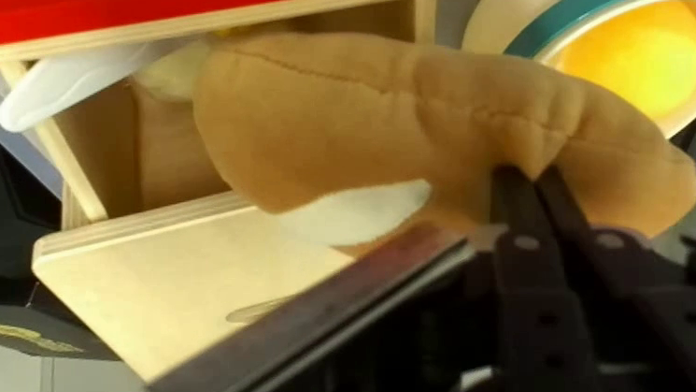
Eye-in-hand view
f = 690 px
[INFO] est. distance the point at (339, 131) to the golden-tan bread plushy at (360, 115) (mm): 7
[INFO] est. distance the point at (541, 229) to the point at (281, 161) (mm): 72
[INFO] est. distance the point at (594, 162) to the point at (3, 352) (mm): 1360
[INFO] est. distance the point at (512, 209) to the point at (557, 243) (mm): 12
